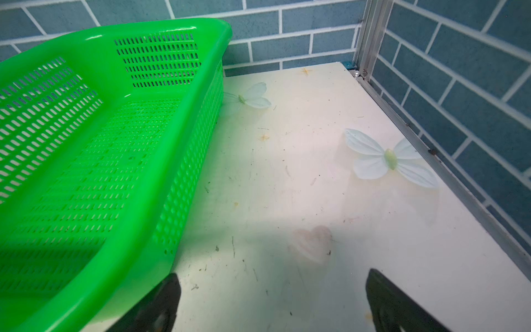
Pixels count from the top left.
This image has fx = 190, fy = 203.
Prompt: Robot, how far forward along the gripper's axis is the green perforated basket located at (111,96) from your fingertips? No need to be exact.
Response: 28 centimetres.

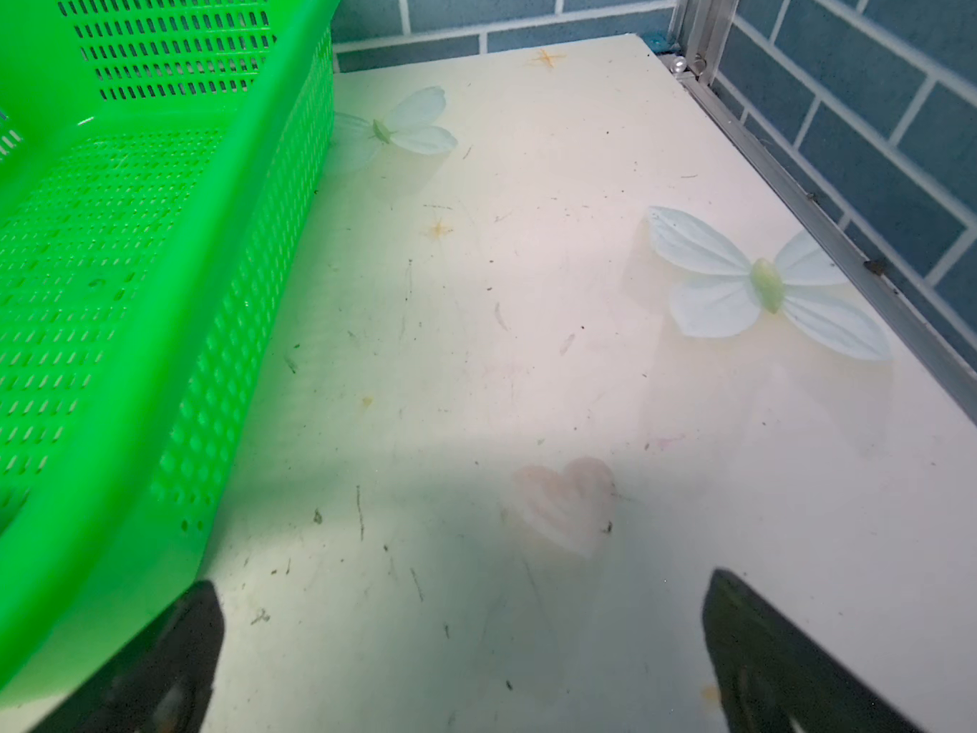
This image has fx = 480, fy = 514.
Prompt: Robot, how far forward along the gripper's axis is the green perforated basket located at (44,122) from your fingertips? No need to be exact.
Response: 28 centimetres.

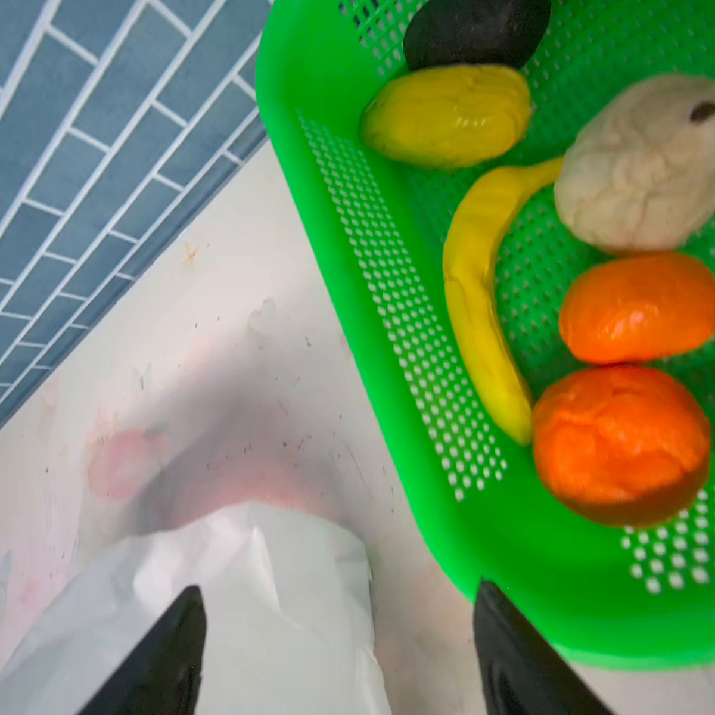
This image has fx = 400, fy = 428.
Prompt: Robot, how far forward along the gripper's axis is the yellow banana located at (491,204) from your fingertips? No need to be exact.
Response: 19 centimetres.

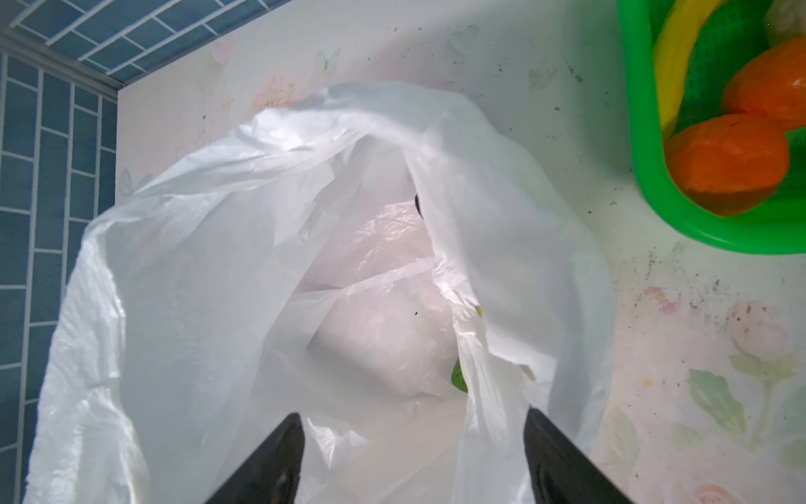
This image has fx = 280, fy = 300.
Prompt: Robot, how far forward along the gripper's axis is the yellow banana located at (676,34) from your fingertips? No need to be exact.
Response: 22 centimetres.

